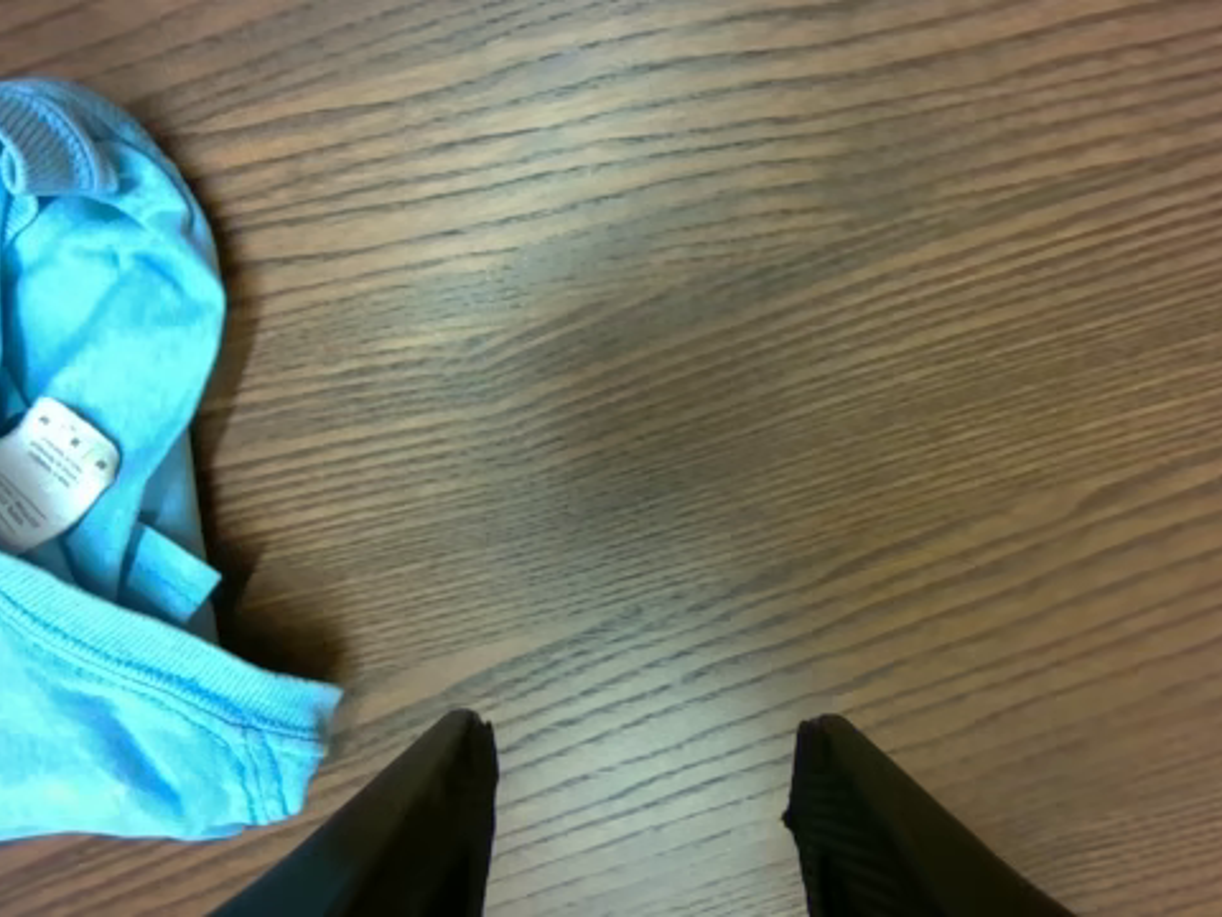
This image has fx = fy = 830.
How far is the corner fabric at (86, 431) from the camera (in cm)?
21.5
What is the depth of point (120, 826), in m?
0.222
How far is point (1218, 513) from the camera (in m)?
0.258
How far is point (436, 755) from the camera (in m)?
0.079
